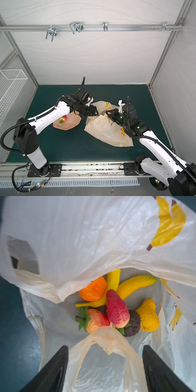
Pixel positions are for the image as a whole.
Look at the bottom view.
Calculate the distance from the bag located at (103, 238) to the red fruit located at (117, 311). [mm]
Answer: roughly 131 mm
How far away from the viewer does the yellow pear located at (148, 317) sit (mm)?
Answer: I'd estimate 265 mm.
What is the depth value of the strawberry located at (96, 320) (mm)?
Answer: Roughly 209 mm.
Need depth of the bag located at (103, 238) from the camera. [mm]
Answer: I'd say 94 mm.
Please determine whether the point at (30, 383) is closer to the camera than the point at (3, 290). Write 1 for yes and 0 for no.
Answer: 1
distance camera the red fruit located at (117, 311)
[mm]
Answer: Roughly 198 mm from the viewpoint.
How far does the strawberry located at (96, 320) sit from the yellow pear located at (148, 317) (mm)?
Answer: Close to 140 mm.
